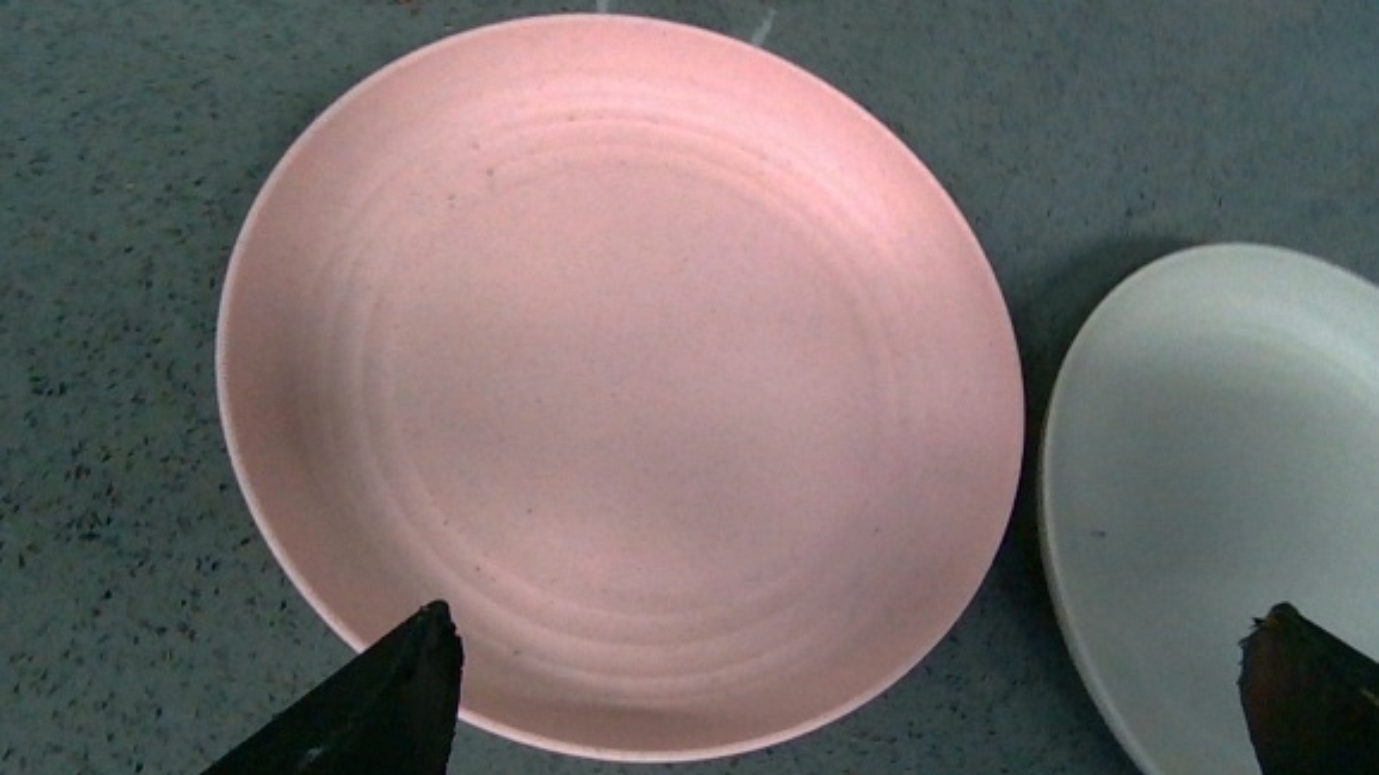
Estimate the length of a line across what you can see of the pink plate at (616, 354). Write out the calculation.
True size: about 21.5 cm
Opposite edges: (280, 166), (962, 606)
Apparent size = sqrt((962 - 280)^2 + (606 - 166)^2) = 812 px
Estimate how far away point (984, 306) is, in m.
0.304
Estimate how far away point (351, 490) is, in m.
0.246
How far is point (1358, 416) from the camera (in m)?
0.360
